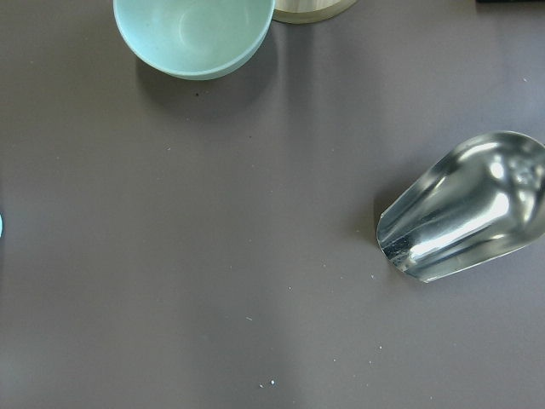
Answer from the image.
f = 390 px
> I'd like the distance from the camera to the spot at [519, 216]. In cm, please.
I'd estimate 32.3 centimetres.
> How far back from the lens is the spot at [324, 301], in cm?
35.7 centimetres or so.
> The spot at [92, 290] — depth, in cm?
It's about 37.2 centimetres away.
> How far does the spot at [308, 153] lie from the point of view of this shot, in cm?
The spot at [308, 153] sits about 36.4 centimetres away.
